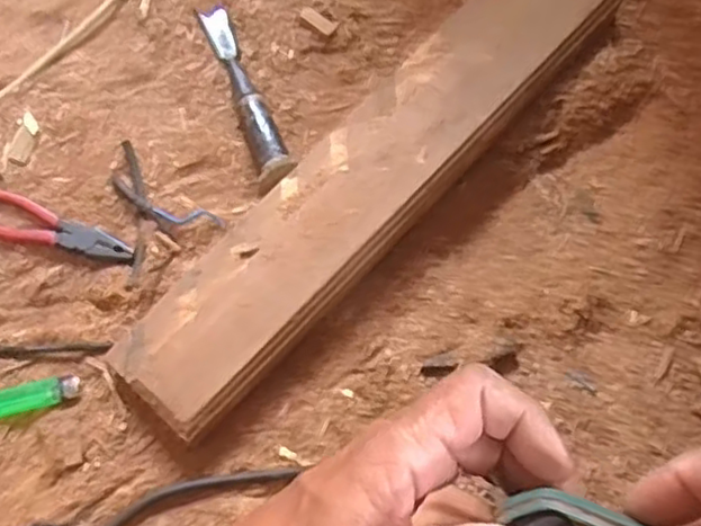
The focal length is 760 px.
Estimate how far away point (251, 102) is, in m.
0.763
